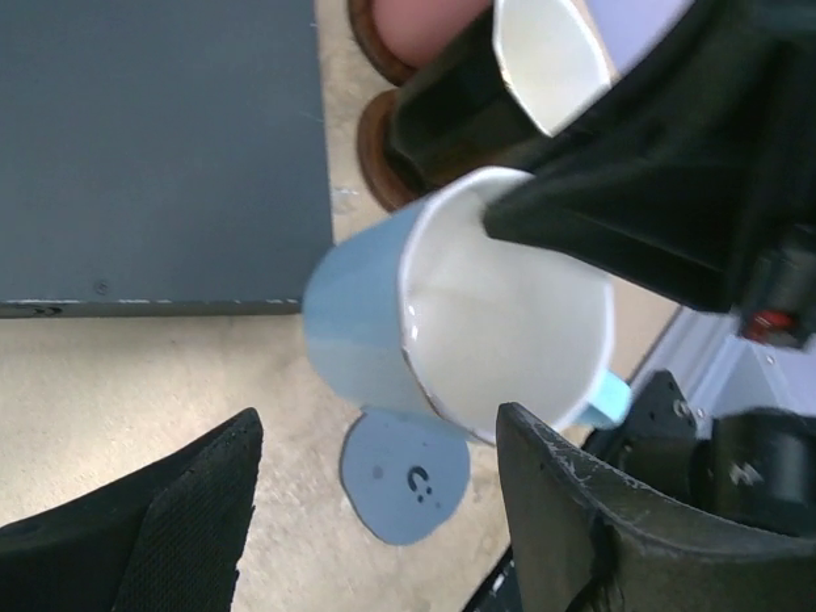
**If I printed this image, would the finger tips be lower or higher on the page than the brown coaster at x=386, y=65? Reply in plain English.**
In the image, the finger tips appear lower than the brown coaster at x=386, y=65.

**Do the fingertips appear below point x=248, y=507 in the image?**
No.

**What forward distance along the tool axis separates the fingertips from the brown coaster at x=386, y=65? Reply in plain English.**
Something like 276 millimeters.

